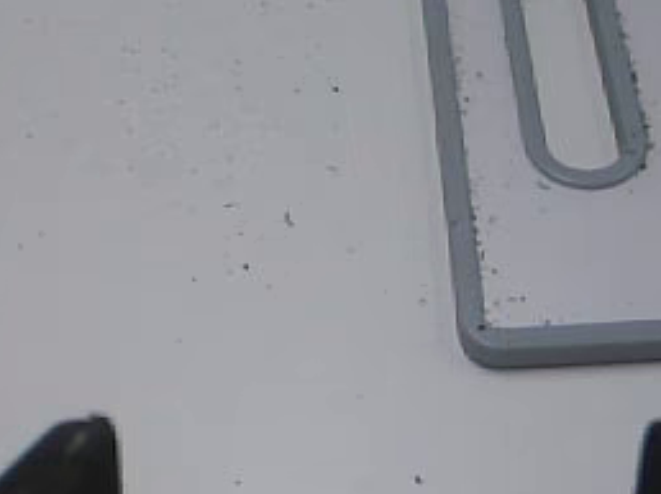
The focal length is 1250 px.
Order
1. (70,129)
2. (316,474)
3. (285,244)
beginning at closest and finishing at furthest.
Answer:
(316,474) → (285,244) → (70,129)

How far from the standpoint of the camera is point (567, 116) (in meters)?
0.420

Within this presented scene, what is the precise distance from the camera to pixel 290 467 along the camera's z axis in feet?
1.181

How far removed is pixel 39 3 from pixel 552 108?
19.4 centimetres

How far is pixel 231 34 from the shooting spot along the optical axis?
45.4 centimetres

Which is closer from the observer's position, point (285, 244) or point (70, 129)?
point (285, 244)

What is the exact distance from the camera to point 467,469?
356 mm

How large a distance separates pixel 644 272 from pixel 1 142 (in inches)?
8.61

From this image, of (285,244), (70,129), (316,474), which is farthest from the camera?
(70,129)

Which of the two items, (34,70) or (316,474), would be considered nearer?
(316,474)

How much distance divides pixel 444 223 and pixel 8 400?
0.472ft

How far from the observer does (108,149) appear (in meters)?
0.428

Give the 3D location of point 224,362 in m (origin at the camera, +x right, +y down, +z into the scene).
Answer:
(-0.032, 0.034, 0.380)

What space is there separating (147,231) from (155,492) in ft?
0.295

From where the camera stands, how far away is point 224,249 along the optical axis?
1.320 ft

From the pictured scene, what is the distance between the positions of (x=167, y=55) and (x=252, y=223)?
3.25 inches

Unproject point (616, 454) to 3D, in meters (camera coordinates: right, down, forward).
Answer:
(0.080, 0.058, 0.356)

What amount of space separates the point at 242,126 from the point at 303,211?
4.2 centimetres

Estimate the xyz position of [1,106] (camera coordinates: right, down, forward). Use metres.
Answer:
(-0.115, -0.050, 0.441)

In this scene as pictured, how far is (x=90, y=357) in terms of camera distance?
384 mm

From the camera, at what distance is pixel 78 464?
4.55 inches

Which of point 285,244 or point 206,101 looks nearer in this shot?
point 285,244

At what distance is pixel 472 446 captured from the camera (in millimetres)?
360
